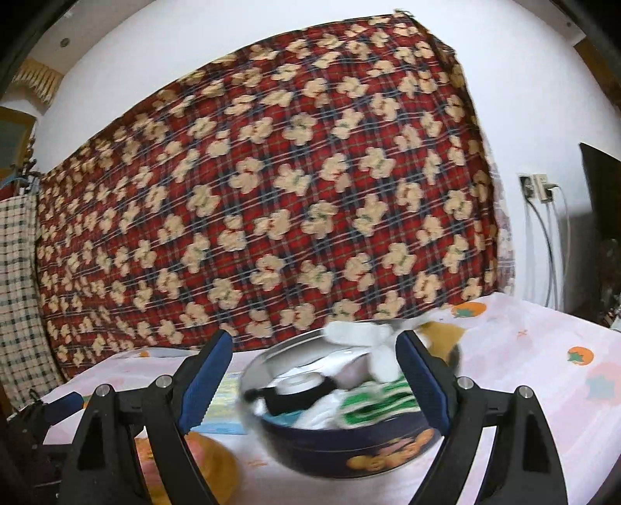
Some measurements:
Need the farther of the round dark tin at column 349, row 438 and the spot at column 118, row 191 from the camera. spot at column 118, row 191
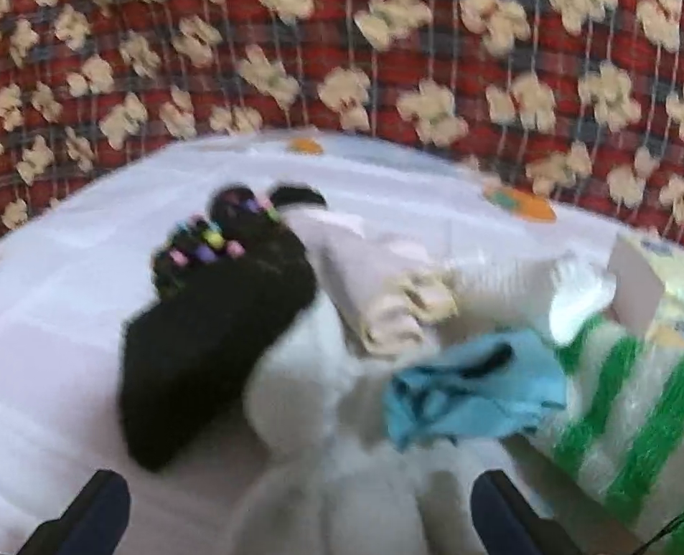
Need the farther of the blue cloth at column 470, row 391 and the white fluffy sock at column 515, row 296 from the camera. white fluffy sock
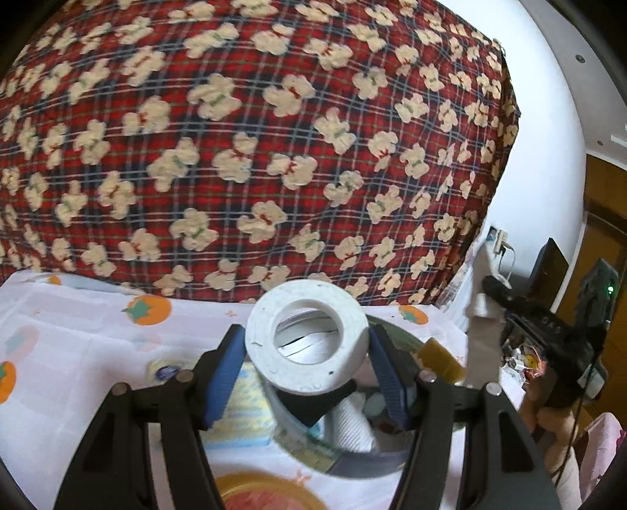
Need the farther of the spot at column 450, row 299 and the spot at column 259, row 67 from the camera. spot at column 450, row 299
